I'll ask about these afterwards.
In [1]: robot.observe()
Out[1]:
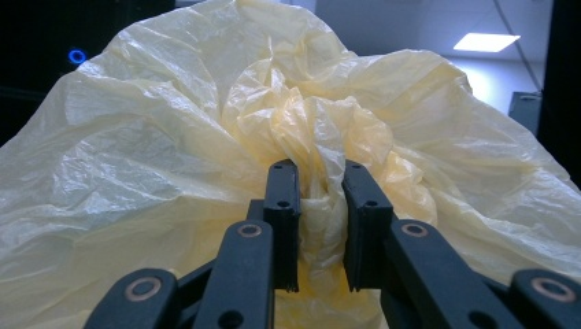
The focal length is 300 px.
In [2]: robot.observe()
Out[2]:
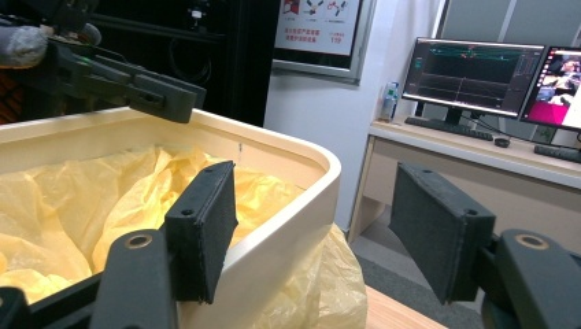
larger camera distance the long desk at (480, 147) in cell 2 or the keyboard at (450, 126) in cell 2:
the keyboard
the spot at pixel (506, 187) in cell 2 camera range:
1231 millimeters
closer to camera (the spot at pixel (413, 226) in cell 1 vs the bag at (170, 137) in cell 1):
the spot at pixel (413, 226) in cell 1
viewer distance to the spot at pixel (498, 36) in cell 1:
3595 millimeters
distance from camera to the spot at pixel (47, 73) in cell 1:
1216 millimeters
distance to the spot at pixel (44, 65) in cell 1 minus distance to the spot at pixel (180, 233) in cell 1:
1063 millimeters
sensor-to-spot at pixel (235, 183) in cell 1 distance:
143 millimeters
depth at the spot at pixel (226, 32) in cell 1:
195 millimeters
